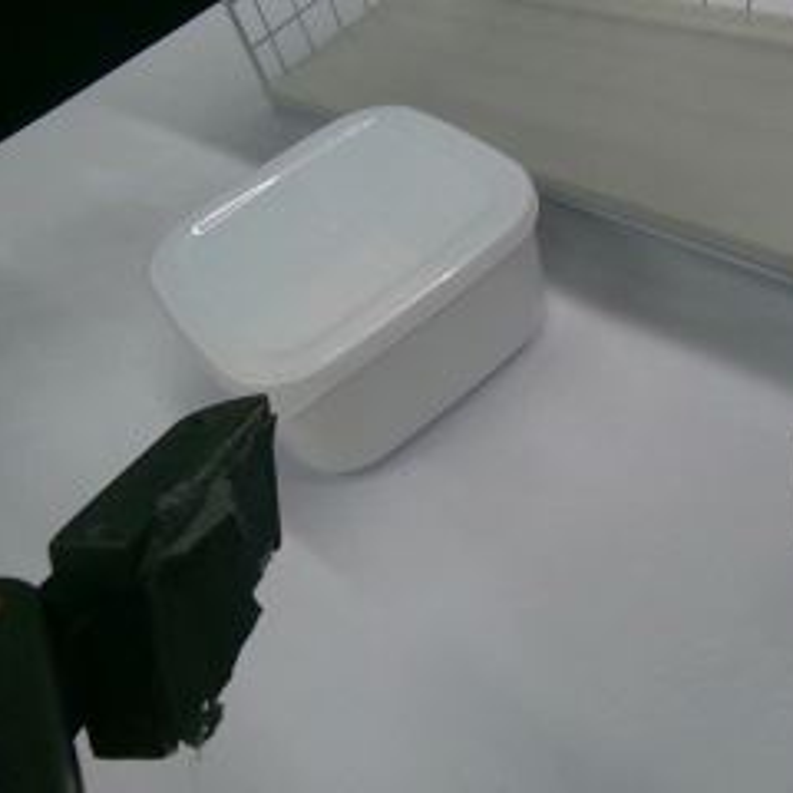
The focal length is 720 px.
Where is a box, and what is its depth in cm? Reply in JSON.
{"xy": [351, 275], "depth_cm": 23.3}
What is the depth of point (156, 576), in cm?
6.6
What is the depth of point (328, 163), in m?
0.274
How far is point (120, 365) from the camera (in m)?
0.331
